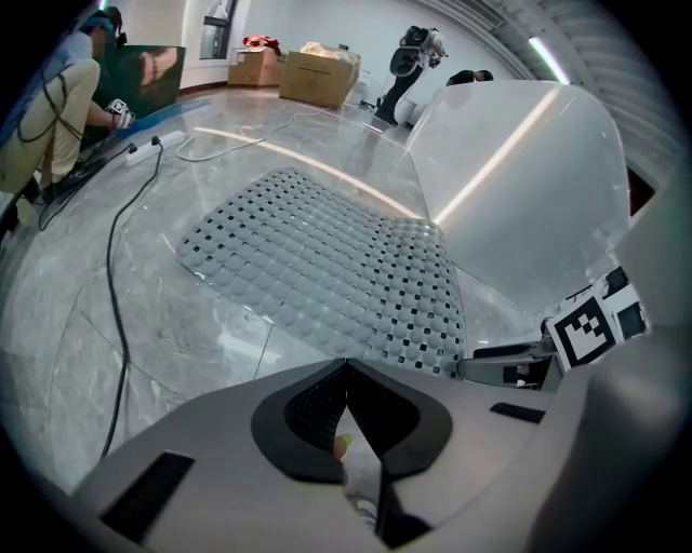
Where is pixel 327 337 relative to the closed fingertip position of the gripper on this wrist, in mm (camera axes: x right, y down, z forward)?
(-33, 29, 114)

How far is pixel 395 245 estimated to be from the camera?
343mm

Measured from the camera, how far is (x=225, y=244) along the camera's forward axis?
234mm

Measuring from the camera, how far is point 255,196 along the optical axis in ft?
0.995

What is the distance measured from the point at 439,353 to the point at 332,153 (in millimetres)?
689

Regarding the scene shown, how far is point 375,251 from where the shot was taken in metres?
0.331

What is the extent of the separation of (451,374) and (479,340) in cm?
23.0

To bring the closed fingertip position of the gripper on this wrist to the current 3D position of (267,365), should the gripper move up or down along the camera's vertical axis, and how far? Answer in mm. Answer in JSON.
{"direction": "down", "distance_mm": 56}

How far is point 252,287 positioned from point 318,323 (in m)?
0.110

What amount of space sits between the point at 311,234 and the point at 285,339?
19.2 centimetres

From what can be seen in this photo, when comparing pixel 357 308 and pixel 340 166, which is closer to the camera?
pixel 357 308

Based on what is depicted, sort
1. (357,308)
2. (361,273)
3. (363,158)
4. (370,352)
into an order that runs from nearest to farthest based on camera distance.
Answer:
(370,352) → (357,308) → (361,273) → (363,158)

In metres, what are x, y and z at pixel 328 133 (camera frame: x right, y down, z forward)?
(-0.083, -0.726, 0.644)

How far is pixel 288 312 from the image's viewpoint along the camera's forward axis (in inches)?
8.76

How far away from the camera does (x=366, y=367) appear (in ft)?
0.311

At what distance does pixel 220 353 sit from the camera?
168 millimetres

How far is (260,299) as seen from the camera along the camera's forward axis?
8.53 inches

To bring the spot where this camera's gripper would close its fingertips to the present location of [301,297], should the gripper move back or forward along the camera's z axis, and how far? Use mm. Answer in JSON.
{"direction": "forward", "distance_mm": 129}

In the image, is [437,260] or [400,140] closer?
[437,260]

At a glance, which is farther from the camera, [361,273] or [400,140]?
[400,140]

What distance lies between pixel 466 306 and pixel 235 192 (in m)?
0.624

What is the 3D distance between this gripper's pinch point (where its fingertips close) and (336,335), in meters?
0.124

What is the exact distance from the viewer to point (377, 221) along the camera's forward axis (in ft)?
1.270

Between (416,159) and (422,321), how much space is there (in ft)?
3.362

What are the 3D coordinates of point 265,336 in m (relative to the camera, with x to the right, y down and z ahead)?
(-0.106, 0.075, 0.199)

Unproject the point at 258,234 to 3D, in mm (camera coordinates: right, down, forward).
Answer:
(-151, -80, 263)

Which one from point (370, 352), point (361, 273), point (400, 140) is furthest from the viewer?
point (400, 140)
